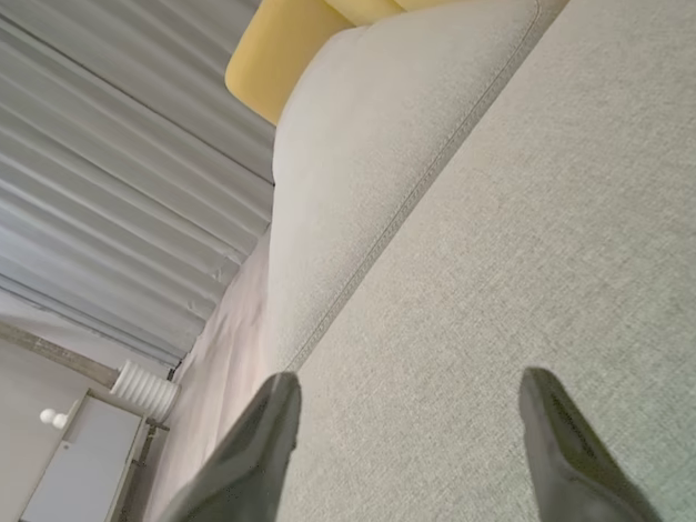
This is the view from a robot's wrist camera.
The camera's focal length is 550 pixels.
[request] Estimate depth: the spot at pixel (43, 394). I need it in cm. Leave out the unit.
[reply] 329.3
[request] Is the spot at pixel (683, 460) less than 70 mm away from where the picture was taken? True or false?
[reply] false
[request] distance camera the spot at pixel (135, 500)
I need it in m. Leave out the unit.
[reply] 2.864
